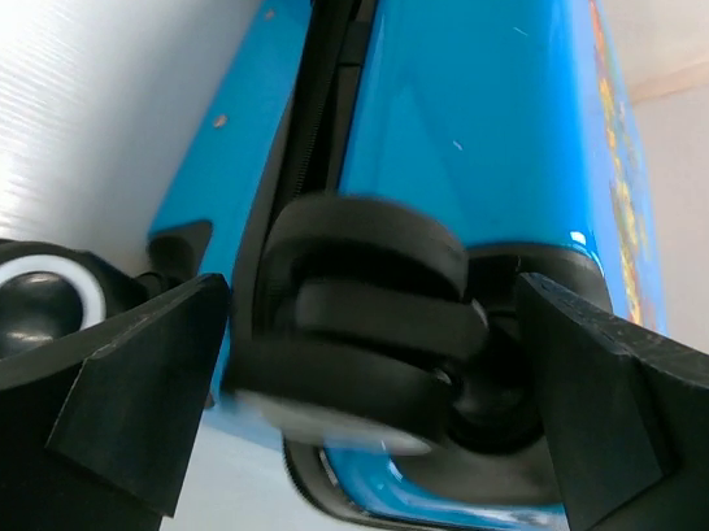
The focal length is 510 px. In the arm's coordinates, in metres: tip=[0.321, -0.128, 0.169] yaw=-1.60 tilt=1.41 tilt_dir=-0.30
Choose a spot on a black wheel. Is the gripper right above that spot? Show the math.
Black wheel: pixel (35, 291)
Going straight down, the gripper lands at: (369, 282)
Error right in the image ≈ -0.035 m
Error up in the image ≈ 0.005 m
Image right, in the arm's axes = (cos(yaw), sin(yaw)) = (cos(-1.60), sin(-1.60)) = (-0.029, -1.000)
Image up, in the arm's axes = (-sin(yaw), cos(yaw)) = (1.000, -0.029)
Move = error right · image right + error up · image up = -0.035 · (-0.029, -1.000) + 0.005 · (1.000, -0.029) = (0.006, 0.035) m
New position = tip + move = (0.321, -0.128) + (0.006, 0.035) = (0.327, -0.093) m
Distance to move = √(0.006² + 0.035²) = 0.036 m
Lined up (within 0.02 m)? 0.036 ≥ 0.02, so no
